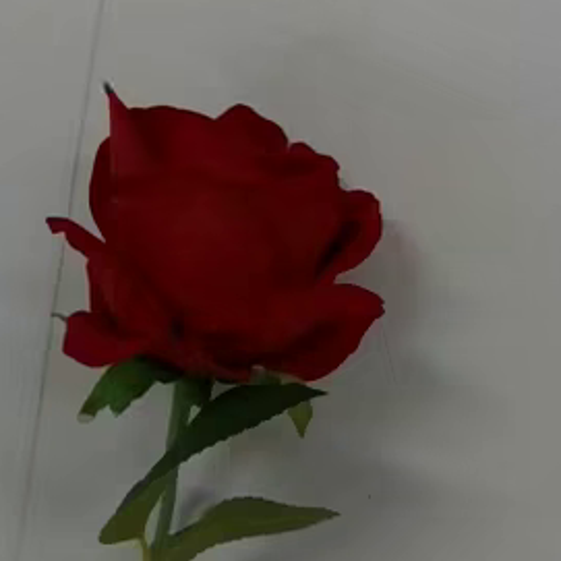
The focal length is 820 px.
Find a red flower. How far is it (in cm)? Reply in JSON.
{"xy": [230, 243], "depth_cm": 18.5}
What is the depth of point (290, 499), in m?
0.257
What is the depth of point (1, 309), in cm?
27.2
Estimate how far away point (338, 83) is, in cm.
23.7
